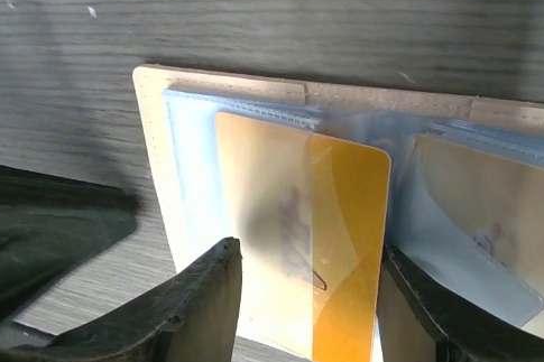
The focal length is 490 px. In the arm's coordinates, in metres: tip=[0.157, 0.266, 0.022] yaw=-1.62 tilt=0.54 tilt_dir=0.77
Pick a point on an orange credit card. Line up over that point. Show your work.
Orange credit card: at (305, 179)
Where the gripper would land: (306, 256)
Gap right in the picture ~ 0.000 m
Gap up in the picture ~ 0.027 m
Picture right, in the arm's axes = (cos(yaw), sin(yaw)) = (cos(-1.62), sin(-1.62)) = (-0.049, -0.999)
Picture up, in the arm's axes = (-sin(yaw), cos(yaw)) = (0.999, -0.049)
Move = gap right * picture right + gap up * picture up = 0.000 * (-0.049, -0.999) + 0.027 * (0.999, -0.049) = (0.027, -0.001) m
New position = tip + move = (0.157, 0.266) + (0.027, -0.001) = (0.184, 0.265) m
Distance to move = sqrt(0.027**2 + (-0.001)**2) = 0.027 m
Lined up to begin with (within 0.02 m)? 0.027 >= 0.02, so no
